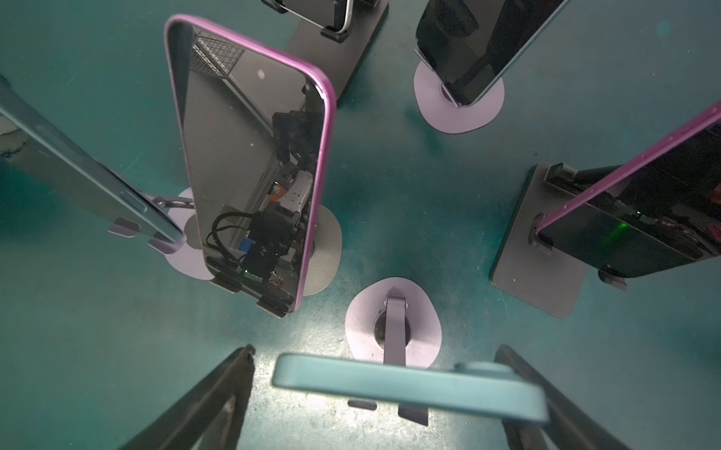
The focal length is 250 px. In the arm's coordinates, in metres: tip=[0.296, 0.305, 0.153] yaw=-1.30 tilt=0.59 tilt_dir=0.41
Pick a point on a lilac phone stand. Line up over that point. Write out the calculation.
Lilac phone stand: at (451, 119)
Spot straight below the gripper: (383, 294)
Offset right in the picture ≈ 0.065 m
Offset up in the picture ≈ 0.153 m
Picture right, in the arm's axes = (cos(yaw), sin(yaw)) = (cos(-1.30), sin(-1.30)) = (0.267, -0.964)
Picture up, in the arm's axes = (-sin(yaw), cos(yaw)) = (0.964, 0.267)
Move = offset right * picture right + offset up * picture up = 0.065 * (0.267, -0.964) + 0.153 * (0.964, 0.267) = (0.165, -0.022) m
Target = tip + move = (0.296, 0.305) + (0.165, -0.022) = (0.461, 0.283) m
Distance to move = sqrt(0.165^2 + (-0.022)^2) = 0.166 m
Lined up before moving (within 0.02 m)? 0.166 >= 0.02, so no
